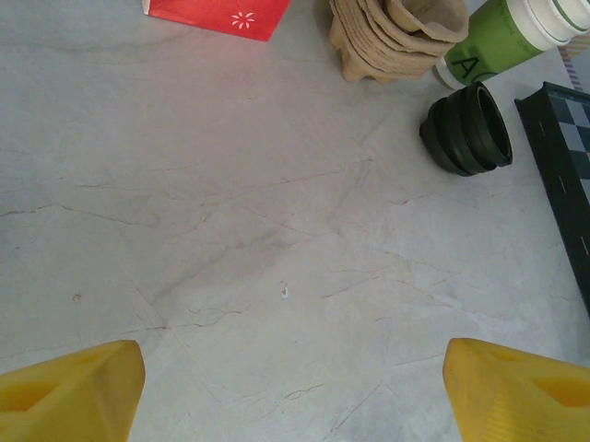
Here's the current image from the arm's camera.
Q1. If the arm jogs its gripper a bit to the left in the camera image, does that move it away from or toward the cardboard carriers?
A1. Away from

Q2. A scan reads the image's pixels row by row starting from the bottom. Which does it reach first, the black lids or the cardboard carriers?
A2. The black lids

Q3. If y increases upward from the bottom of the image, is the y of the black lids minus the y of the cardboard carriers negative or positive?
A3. Negative

